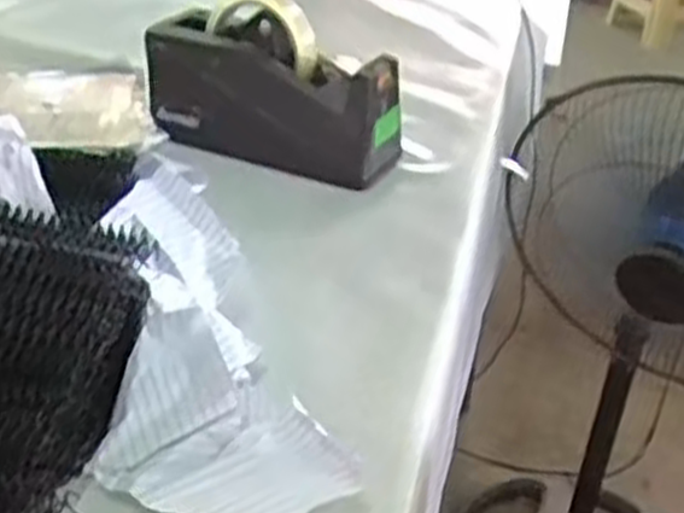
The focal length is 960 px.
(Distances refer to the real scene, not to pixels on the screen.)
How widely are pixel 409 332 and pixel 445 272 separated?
83 millimetres

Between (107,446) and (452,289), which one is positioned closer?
(107,446)

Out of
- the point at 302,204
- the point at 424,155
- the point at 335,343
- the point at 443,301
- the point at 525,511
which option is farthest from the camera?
the point at 525,511

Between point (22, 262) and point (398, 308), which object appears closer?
point (22, 262)

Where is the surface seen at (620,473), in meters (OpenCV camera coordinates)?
(0.423, 0.329, 1.419)

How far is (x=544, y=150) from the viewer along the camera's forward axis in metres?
0.97

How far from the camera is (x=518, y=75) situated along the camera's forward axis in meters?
1.18

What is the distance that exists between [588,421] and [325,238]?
1.02 meters

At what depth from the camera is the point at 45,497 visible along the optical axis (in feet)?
1.41

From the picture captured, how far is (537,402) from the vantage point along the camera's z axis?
154.8cm

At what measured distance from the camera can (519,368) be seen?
1540 millimetres

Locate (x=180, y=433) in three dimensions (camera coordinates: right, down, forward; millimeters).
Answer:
(-80, 88, 480)

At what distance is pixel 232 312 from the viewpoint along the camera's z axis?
21.93 inches

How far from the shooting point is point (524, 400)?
1.55 m

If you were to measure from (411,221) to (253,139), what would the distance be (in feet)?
0.47

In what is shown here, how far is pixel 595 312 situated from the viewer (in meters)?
1.11

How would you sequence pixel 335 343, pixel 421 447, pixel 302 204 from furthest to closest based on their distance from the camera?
1. pixel 302 204
2. pixel 335 343
3. pixel 421 447

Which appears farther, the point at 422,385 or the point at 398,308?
the point at 398,308

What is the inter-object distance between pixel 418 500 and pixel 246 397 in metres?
0.11

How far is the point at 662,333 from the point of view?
3.339 ft

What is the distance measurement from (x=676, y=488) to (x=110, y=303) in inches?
45.16

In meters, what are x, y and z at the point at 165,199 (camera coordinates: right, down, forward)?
(-0.106, -0.034, 0.592)

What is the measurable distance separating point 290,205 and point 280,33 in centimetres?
14.0
